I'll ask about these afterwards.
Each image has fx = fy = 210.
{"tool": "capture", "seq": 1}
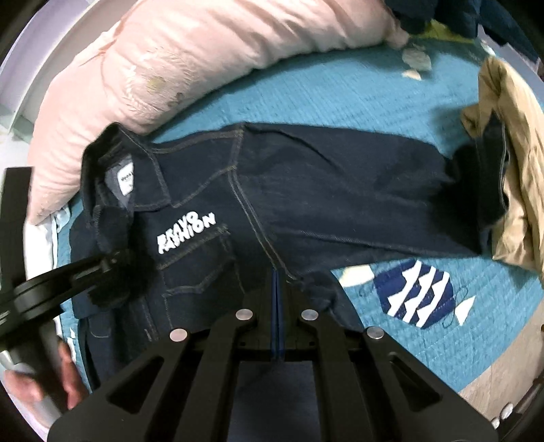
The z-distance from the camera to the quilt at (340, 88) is 260 millimetres.
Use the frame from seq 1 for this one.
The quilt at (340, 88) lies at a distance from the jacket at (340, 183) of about 173 millimetres.
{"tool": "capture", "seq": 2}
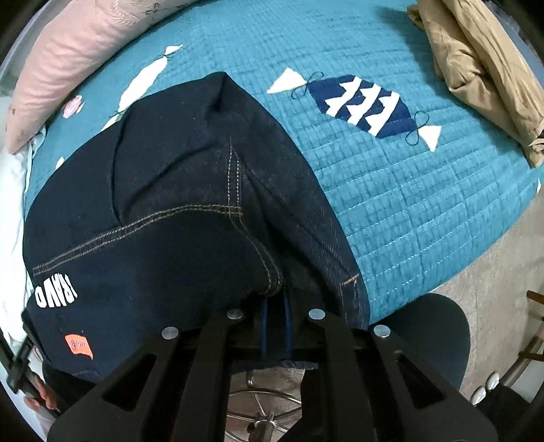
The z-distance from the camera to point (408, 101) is 152 millimetres.
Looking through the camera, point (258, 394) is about 409 millimetres away.
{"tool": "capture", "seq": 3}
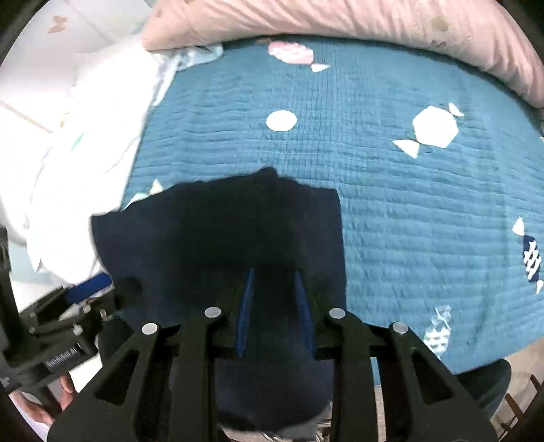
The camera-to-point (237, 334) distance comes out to 71 millimetres.
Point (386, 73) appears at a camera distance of 232 millimetres.
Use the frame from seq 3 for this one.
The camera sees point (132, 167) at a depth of 345 millimetres.
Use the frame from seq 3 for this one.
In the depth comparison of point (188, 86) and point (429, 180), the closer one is point (429, 180).
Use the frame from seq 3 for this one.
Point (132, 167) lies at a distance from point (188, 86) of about 201 millimetres.
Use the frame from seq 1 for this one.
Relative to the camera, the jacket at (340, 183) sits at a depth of 211 millimetres.
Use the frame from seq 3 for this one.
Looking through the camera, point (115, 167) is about 338 millimetres away.
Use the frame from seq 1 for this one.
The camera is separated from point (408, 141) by 204 millimetres.
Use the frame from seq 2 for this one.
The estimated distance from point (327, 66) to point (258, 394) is 682 millimetres.
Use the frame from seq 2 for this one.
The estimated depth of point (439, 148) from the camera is 143 millimetres.
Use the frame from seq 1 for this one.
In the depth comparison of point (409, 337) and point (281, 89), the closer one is point (409, 337).
